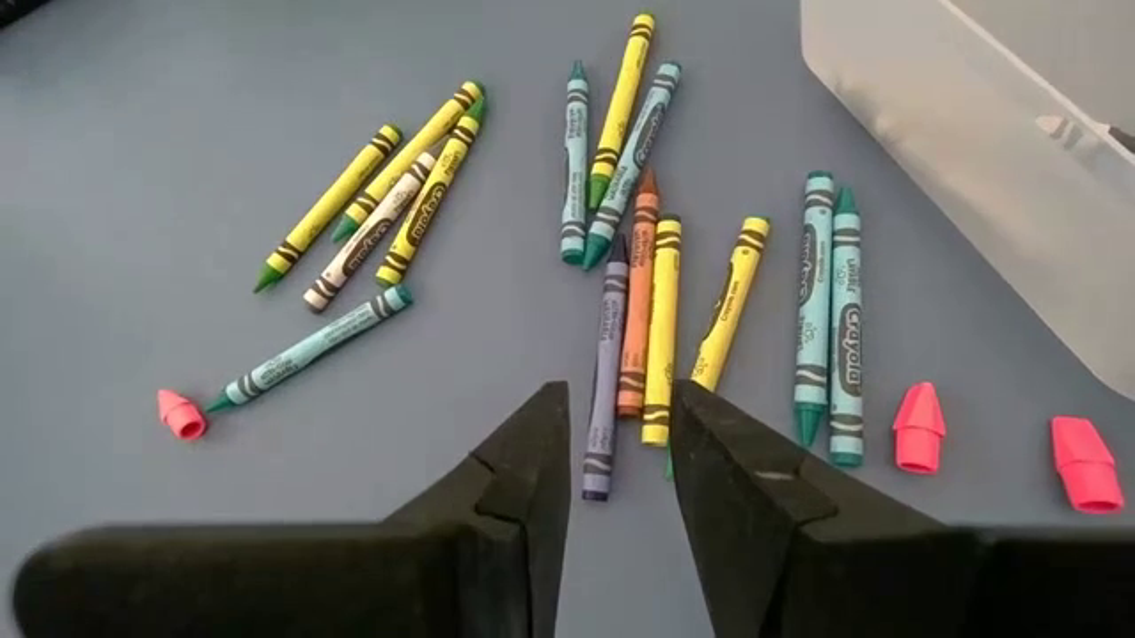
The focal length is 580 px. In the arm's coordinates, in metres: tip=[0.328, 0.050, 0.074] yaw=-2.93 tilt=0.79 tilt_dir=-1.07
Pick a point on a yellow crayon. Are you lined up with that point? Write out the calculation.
Yellow crayon: pixel (667, 238)
Going straight down, the gripper lands at: (671, 468)
Gap right in the picture ≈ 0.005 m
Gap up in the picture ≈ 0.076 m
Picture right, in the arm's axes = (cos(yaw), sin(yaw)) = (cos(-2.93), sin(-2.93)) = (-0.978, -0.210)
Picture up, in the arm's axes = (-sin(yaw), cos(yaw)) = (0.210, -0.978)
Move = gap right * picture right + gap up * picture up = 0.005 * (-0.978, -0.210) + 0.076 * (0.210, -0.978) = (0.011, -0.075) m
New position = tip + move = (0.328, 0.050) + (0.011, -0.075) = (0.339, -0.025) m
Length of the move = sqrt(0.011^2 + (-0.075)^2) = 0.076 m
Lined up (within 0.02 m)? 0.076 >= 0.02, so no
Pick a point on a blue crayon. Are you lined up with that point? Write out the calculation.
Blue crayon: pixel (635, 151)
Going straight down, the gripper lands at: (671, 468)
Gap right in the picture ≈ -0.004 m
Gap up in the picture ≈ 0.114 m
Picture right, in the arm's axes = (cos(yaw), sin(yaw)) = (cos(-2.93), sin(-2.93)) = (-0.978, -0.210)
Picture up, in the arm's axes = (-sin(yaw), cos(yaw)) = (0.210, -0.978)
Move = gap right * picture right + gap up * picture up = -0.004 * (-0.978, -0.210) + 0.114 * (0.210, -0.978) = (0.028, -0.111) m
New position = tip + move = (0.328, 0.050) + (0.028, -0.111) = (0.356, -0.061) m
Length of the move = sqrt(0.028^2 + (-0.111)^2) = 0.114 m
Lined up (within 0.02 m)? 0.114 >= 0.02, so no
